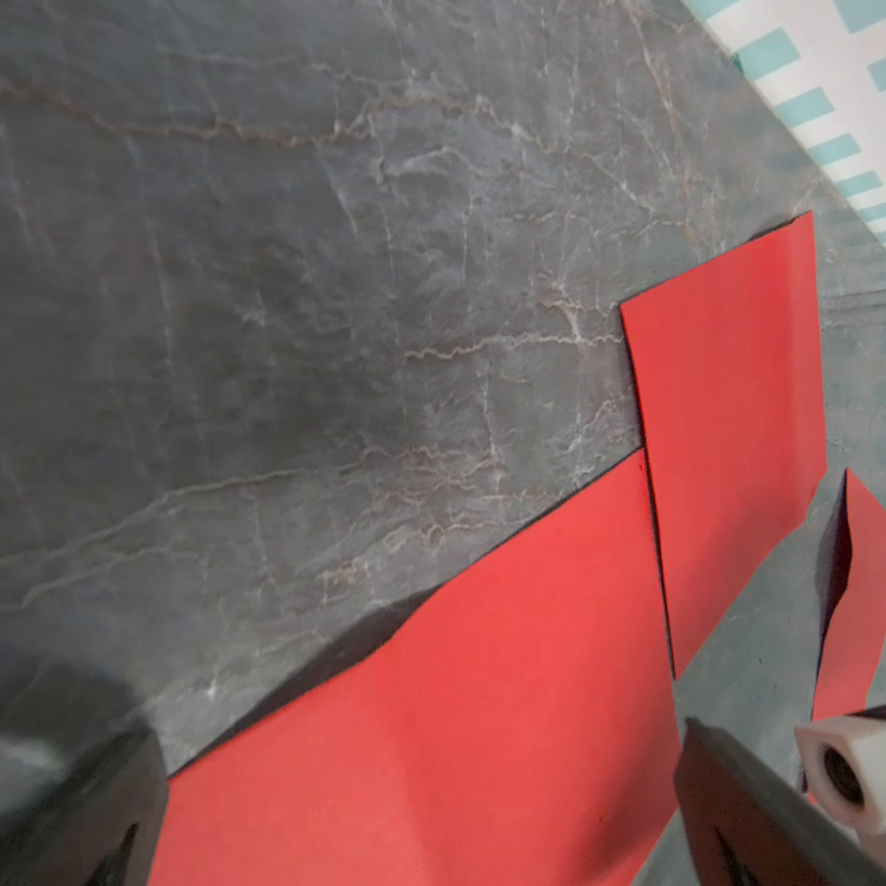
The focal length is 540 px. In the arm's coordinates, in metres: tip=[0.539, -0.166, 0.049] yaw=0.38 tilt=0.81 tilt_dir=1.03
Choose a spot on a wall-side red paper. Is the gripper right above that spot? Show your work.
Wall-side red paper: pixel (721, 327)
Spot straight below the gripper: (320, 706)
Gap right in the image ≈ 0.193 m
Gap up in the image ≈ 0.102 m
Image right, in the arm's axes = (cos(yaw), sin(yaw)) = (cos(0.38), sin(0.38)) = (0.929, 0.371)
Image up, in the arm's axes = (-sin(yaw), cos(yaw)) = (-0.371, 0.929)
Move = gap right * image right + gap up * image up = 0.193 * (0.929, 0.371) + 0.102 * (-0.371, 0.929) = (0.141, 0.166) m
New position = tip + move = (0.539, -0.166) + (0.141, 0.166) = (0.680, 0.000) m
Distance to move = sqrt(0.141^2 + 0.166^2) = 0.218 m
Lined up (within 0.02 m)? 0.218 >= 0.02, so no
